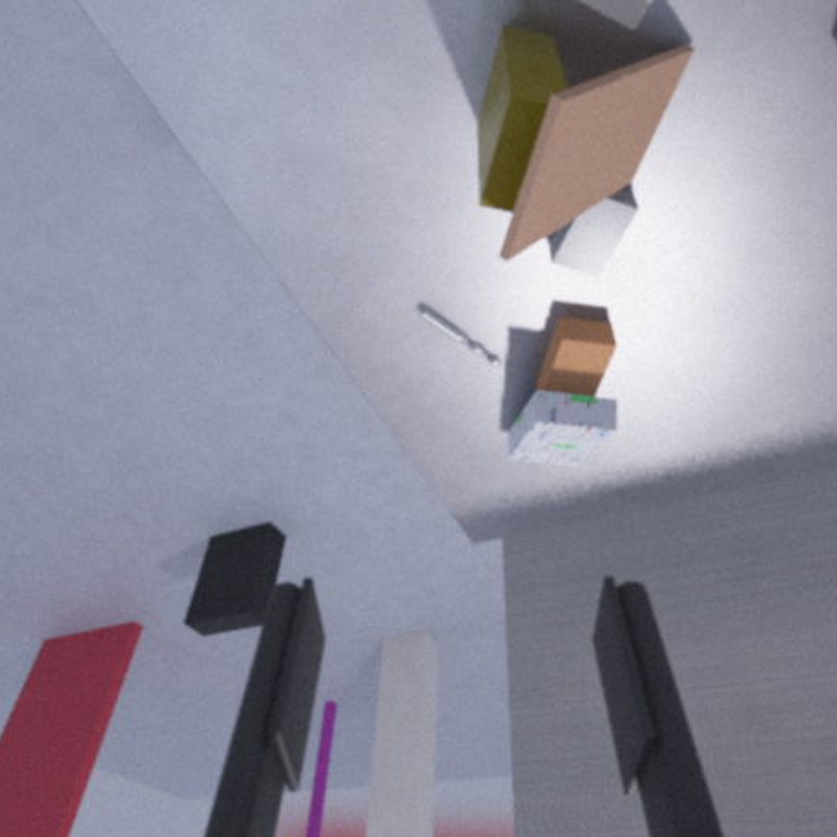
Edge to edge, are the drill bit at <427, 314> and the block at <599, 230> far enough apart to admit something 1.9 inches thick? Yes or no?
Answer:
Yes.
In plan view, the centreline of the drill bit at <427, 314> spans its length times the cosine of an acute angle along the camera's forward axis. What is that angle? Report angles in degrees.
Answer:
About 54°.
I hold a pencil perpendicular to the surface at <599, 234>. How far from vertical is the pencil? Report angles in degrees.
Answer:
About 0°.
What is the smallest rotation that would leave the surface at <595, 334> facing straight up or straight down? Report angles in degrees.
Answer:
About 88°.
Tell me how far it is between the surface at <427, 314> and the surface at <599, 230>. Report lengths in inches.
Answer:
About 5.7 inches.
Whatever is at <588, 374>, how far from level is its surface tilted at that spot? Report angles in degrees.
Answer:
About 0°.
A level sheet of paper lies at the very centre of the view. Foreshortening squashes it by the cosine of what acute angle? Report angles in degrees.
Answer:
About 47°.
